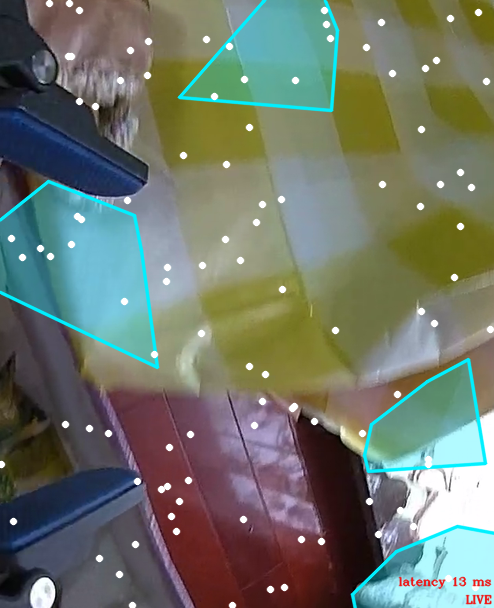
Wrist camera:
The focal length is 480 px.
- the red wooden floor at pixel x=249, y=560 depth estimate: 939 mm
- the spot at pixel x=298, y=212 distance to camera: 243 mm
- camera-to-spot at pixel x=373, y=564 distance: 1022 mm
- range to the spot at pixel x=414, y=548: 1029 mm
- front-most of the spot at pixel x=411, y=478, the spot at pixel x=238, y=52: The spot at pixel x=238, y=52
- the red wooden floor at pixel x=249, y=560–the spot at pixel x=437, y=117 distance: 936 mm
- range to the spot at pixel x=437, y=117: 317 mm
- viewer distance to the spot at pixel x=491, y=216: 251 mm
